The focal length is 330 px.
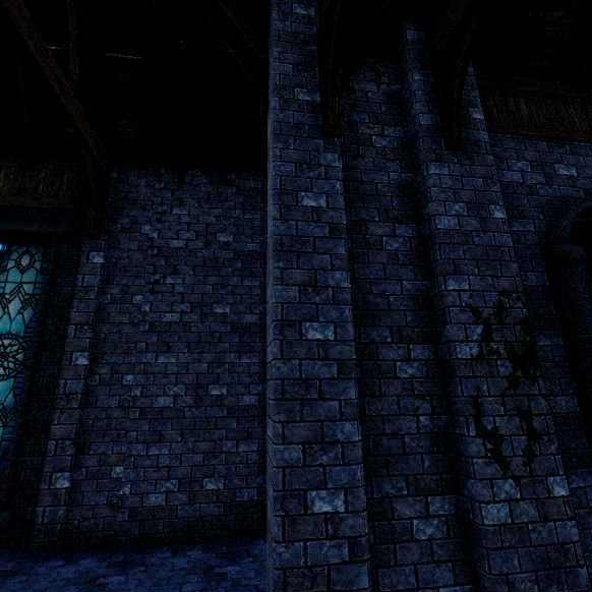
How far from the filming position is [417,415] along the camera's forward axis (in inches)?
138

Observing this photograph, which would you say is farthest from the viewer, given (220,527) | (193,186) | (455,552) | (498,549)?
(193,186)

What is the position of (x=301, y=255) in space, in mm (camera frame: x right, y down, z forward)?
(51, -429, 3449)

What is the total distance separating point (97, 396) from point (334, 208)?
520 centimetres

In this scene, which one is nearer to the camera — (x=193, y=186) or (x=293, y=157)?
(x=293, y=157)

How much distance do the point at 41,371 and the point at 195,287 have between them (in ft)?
10.2

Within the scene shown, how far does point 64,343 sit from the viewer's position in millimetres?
5959

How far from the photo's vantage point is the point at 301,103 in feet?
13.1

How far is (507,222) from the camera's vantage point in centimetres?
407

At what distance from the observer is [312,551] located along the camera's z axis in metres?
2.74

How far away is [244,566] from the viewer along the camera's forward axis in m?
4.58

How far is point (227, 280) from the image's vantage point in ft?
21.7

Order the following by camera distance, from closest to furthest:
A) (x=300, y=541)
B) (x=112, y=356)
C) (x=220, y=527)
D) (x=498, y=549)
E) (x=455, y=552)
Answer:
(x=300, y=541) < (x=498, y=549) < (x=455, y=552) < (x=220, y=527) < (x=112, y=356)

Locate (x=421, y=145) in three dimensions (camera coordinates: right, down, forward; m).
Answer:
(1.59, -1.92, 4.19)

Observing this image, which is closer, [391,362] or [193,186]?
[391,362]

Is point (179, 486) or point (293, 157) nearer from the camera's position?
point (293, 157)

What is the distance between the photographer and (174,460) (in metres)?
5.60

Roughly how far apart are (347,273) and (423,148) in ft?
6.76

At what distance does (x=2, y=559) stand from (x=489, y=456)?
6.80 metres

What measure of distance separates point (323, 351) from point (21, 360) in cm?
614

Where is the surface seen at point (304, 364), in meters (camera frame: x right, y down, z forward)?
(0.08, 0.66, 3.15)

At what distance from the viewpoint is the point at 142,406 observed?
18.8 feet

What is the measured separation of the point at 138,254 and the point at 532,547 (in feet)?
23.1
